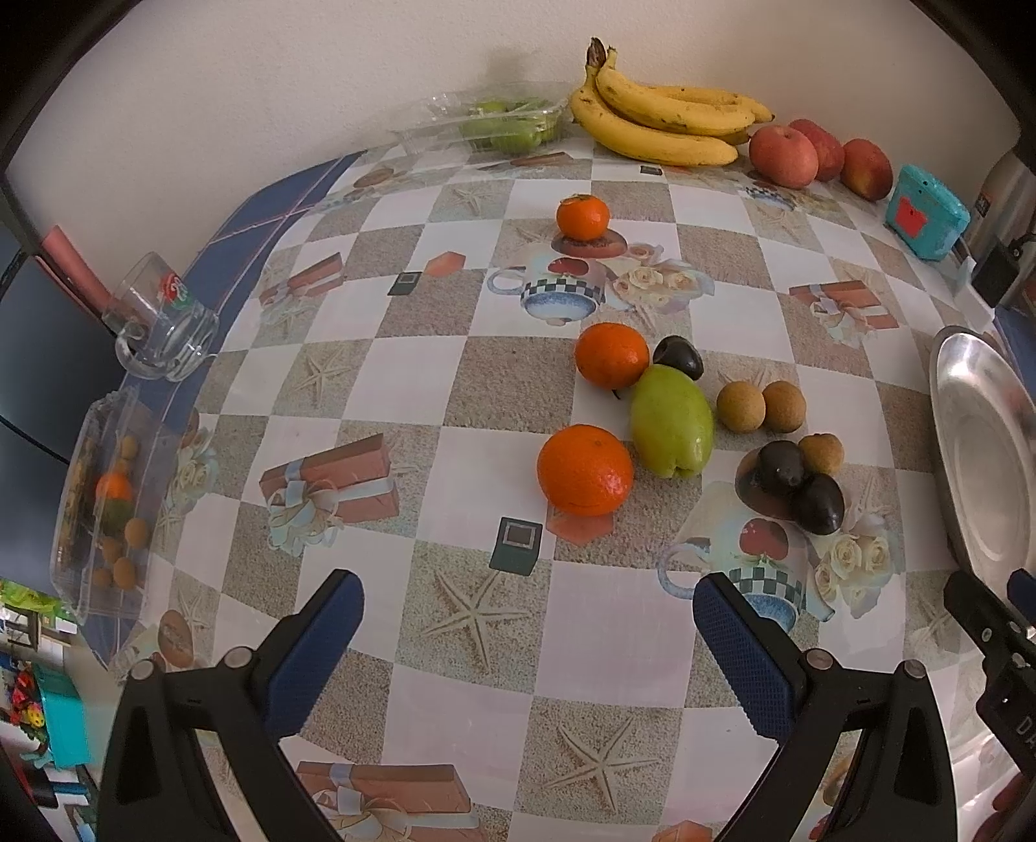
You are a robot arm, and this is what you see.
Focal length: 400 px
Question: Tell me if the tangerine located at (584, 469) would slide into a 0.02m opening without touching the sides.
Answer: no

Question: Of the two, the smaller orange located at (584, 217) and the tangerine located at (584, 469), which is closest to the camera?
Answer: The tangerine is the nearer one.

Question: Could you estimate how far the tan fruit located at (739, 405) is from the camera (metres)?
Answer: Its depth is about 0.170m.

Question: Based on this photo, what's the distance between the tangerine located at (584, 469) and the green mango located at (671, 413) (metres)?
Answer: ~0.044m

